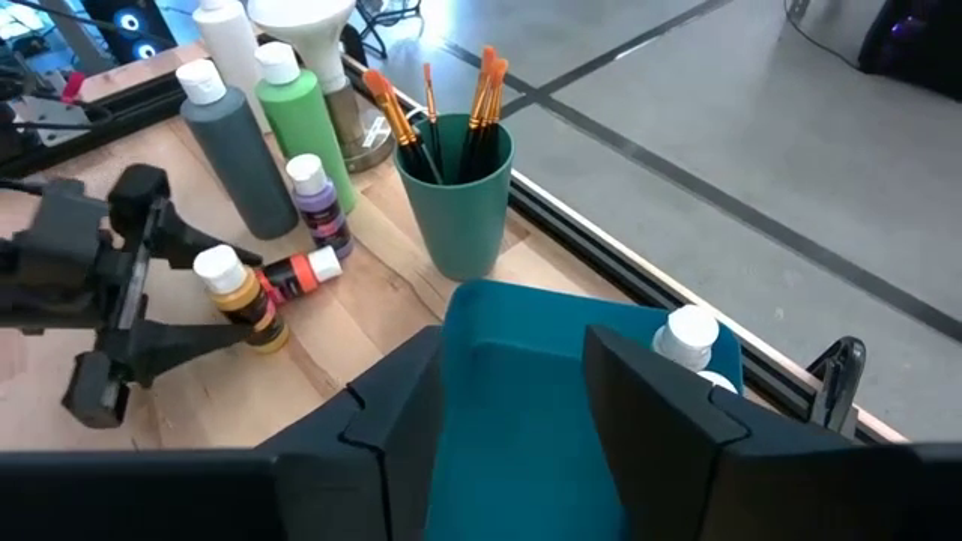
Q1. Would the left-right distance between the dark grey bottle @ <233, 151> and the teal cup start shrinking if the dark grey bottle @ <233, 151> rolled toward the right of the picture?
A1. Yes

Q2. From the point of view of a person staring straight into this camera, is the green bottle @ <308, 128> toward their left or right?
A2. Right

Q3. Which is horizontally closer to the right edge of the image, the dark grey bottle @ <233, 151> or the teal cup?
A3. The teal cup

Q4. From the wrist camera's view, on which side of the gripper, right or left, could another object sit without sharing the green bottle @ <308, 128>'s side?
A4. Right

